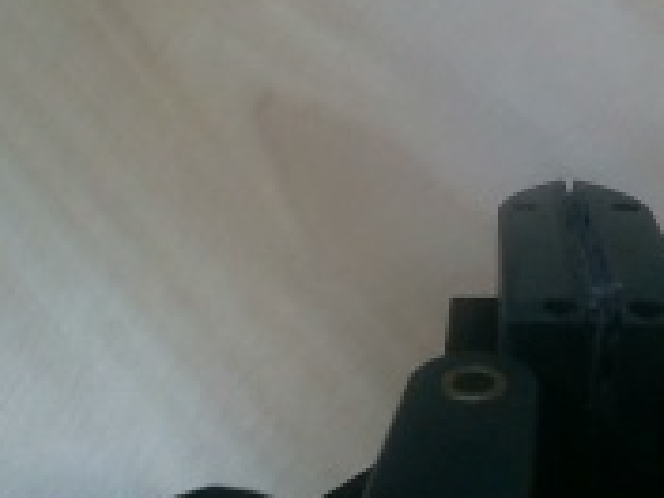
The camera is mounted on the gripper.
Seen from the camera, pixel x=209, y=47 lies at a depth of 15.1 centimetres.
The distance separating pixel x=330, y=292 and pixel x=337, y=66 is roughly 4.1 centimetres.
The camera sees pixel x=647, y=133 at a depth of 12.6 centimetres.
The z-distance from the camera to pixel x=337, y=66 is 14.3 centimetres.
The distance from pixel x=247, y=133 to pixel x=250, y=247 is 2.1 centimetres.
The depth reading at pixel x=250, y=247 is 13.4 centimetres.
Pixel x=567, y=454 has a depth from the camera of 7.7 centimetres.
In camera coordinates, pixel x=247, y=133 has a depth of 14.2 centimetres.
